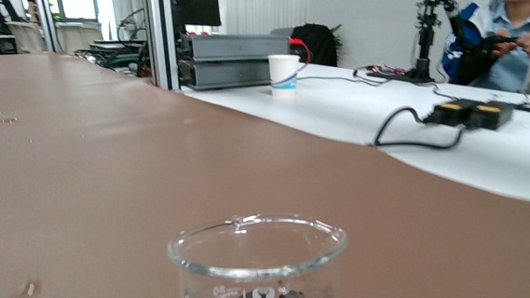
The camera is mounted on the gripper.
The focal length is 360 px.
The cup at (282, 64) length? 8.7 centimeters
Does the cup at (282, 64) fit in 10 centimeters of space side to side? (Y/N) Y
Can you tell how far the cup at (282, 64) is from the camera? 75.8 centimeters
